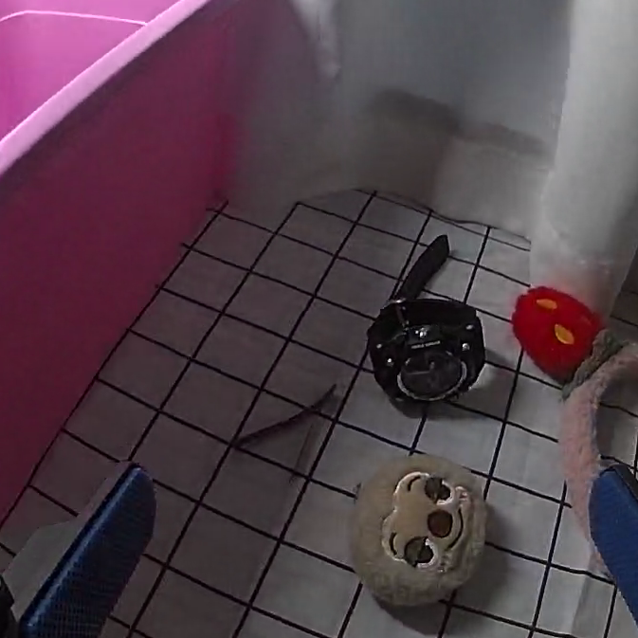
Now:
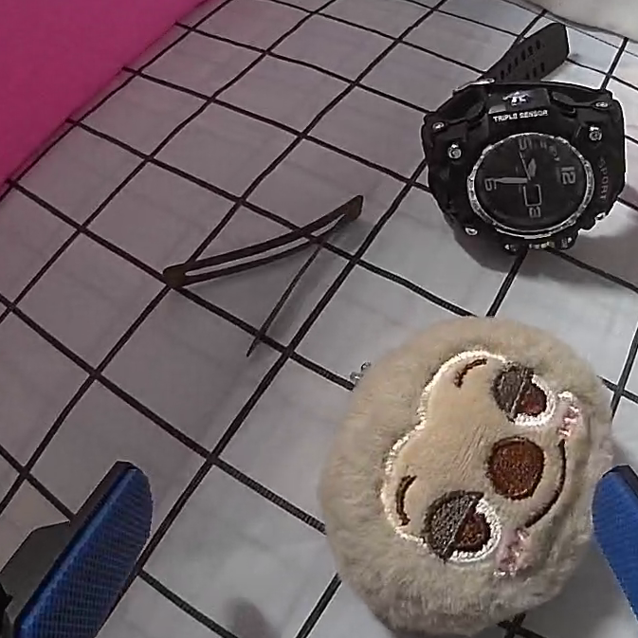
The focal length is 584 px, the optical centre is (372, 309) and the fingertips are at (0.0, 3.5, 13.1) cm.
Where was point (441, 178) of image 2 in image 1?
[382, 375]
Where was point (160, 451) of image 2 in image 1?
[249, 543]
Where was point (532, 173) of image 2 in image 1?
[432, 368]
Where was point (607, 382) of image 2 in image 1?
[481, 474]
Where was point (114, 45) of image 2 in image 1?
[148, 272]
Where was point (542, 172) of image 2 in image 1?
[438, 367]
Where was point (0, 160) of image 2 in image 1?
[86, 363]
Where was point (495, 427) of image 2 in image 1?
[428, 506]
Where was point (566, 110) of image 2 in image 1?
[450, 336]
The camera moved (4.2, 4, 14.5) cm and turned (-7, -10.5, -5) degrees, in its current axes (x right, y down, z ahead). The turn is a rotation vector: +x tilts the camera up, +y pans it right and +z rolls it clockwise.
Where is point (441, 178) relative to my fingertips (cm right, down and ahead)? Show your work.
In image 1: (382, 375)
Lens distortion: small
Without the rotation = (382, 375) rotated by (7, 10.5, 5) degrees = (487, 309)
Parallax in y = 309 - 178 = 131 px
Pixels from centre = 309 - 309 = 0 px
Depth = (focal length * move down - pixels from centre * move ahead) / parallax = (584 * 4 - 0 * 14.5) / 131 = (2336 - 0) / 131 = 2336 / 131 = 17.8 cm
Right of the camera = (x - centre x) * depth / focal length = (441 - 372) * 17.8 / 584 = 2.1 cm
Down from the camera = (y - centre y) * depth / focal length = (178 - 309) * 17.8 / 584 = -4.0 cm
Offset = (right, down, depth) - fingertips = (2.1, -4.0, 17.8) - (0.0, 3.5, 13.1) = (2.1, -7.5, 4.7) cm
If I closed now, would that point be between the fingertips? no
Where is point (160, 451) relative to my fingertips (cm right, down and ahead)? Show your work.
In image 1: (249, 543)
Lens distortion: significant, but it mostly cancels in the depth
Without the rotation = (249, 543) rotated by (7, 10.5, 5) degrees = (345, 453)
Parallax in x = 345 - 160 = 185 px
Pixels from centre = 345 - 372 = -27 px
Depth = (focal length * move right - pixels from centre * move ahead) / parallax = (584 * 4.2 - (-27) * 14.5) / 185 = (2452.8 - (-391.5)) / 185 = 2844.3 / 185 = 15.4 cm
Right of the camera: about -6.0 cm
Down from the camera: about 4.0 cm
Offset = (right, down, depth) - fingertips = (-6.0, 4.0, 15.4) - (0.0, 3.5, 13.1) = (-6.0, 0.5, 2.3) cm
If I closed now, would that point be between the fingertips? no
